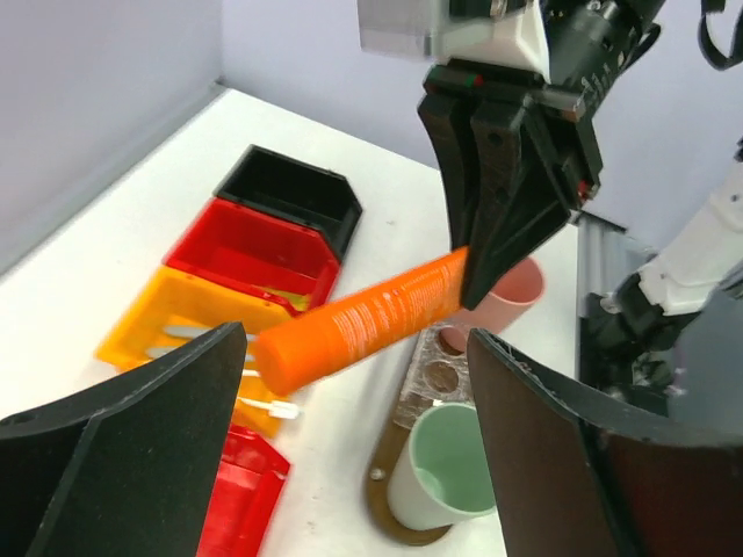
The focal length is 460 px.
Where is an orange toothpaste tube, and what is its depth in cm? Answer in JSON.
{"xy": [310, 347], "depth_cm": 18.7}
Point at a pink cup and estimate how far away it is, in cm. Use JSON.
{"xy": [519, 289], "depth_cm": 52.6}
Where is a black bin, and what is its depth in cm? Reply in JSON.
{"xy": [269, 182], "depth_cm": 67.6}
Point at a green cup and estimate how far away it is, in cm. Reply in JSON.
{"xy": [434, 467], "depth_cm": 45.4}
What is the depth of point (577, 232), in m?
0.829
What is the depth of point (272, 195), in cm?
69.1
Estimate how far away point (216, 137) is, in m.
0.757
